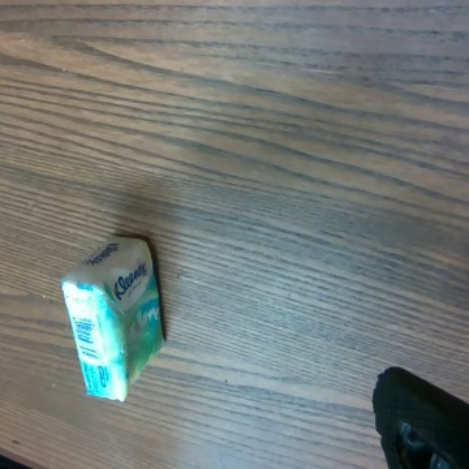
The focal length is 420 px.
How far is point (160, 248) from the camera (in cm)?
23.6
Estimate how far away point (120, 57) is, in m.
0.20
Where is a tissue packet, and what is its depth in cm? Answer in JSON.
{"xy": [112, 293], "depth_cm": 20.2}
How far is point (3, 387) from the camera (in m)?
0.35
